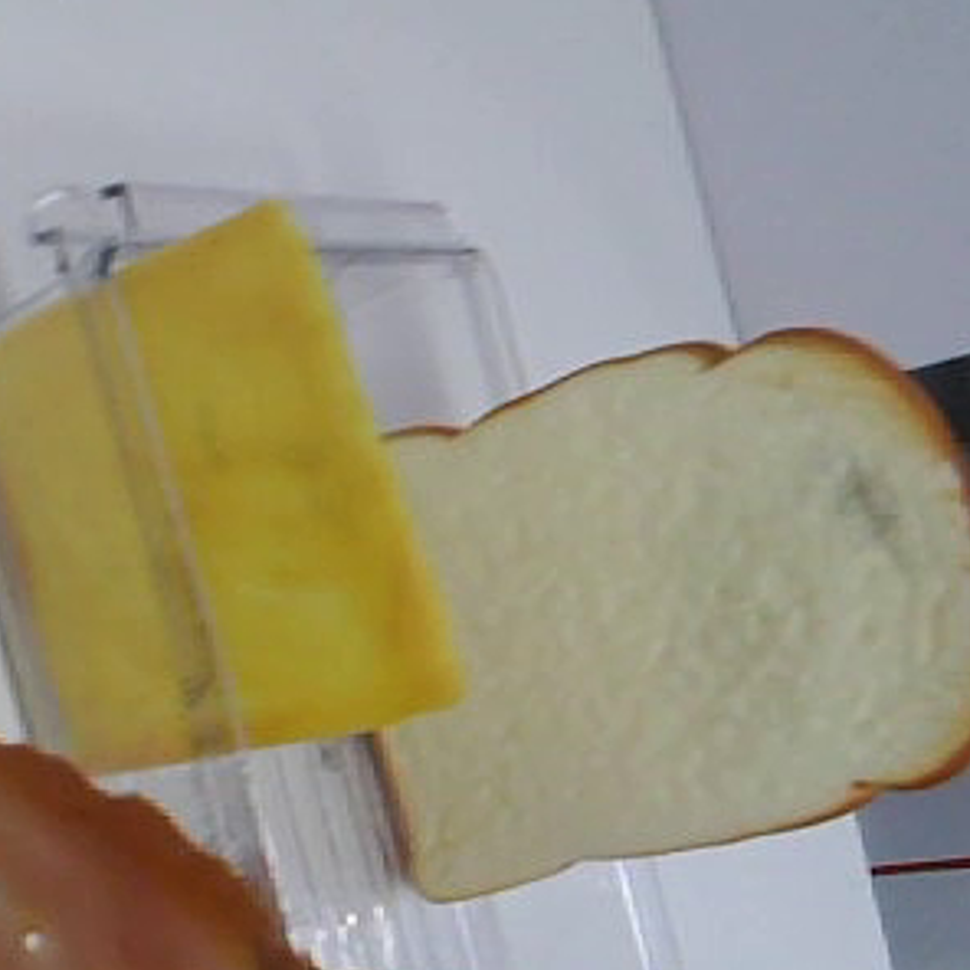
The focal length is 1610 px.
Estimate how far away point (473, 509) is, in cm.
34.3
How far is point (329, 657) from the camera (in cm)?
25.1
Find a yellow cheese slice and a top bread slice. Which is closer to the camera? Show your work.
Yellow cheese slice: pixel (227, 588), depth ≈ 25.8 cm
Top bread slice: pixel (716, 562), depth ≈ 32.6 cm
Depths: 25.8 < 32.6
Closer to the camera: yellow cheese slice
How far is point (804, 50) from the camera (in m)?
0.572
